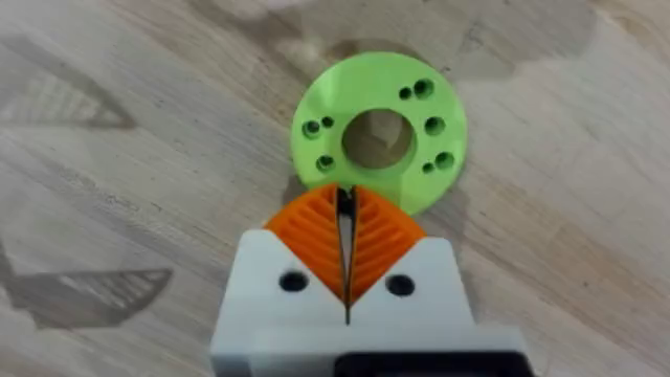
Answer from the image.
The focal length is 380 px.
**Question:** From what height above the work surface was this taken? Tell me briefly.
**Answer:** It's 0.209 metres up.

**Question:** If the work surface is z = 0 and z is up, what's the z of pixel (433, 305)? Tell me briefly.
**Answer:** It's 0.124 metres up.

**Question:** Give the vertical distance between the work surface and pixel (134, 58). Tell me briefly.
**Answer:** Its height is 0.000 metres.

